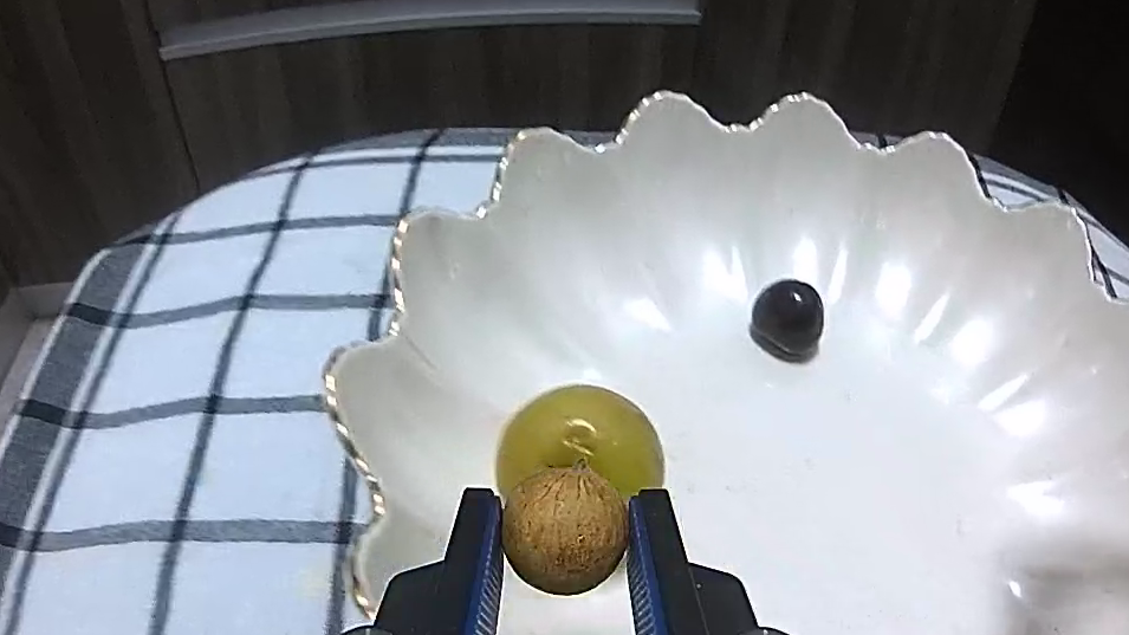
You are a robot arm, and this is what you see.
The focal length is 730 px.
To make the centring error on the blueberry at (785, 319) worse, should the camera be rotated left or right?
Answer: left
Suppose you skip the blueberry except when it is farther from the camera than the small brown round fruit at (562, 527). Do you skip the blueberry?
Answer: no
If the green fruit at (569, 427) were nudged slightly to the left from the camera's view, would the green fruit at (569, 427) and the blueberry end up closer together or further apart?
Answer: further apart
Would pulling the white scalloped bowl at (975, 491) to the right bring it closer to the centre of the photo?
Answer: no
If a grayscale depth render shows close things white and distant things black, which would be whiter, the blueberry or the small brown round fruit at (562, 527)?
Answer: the small brown round fruit
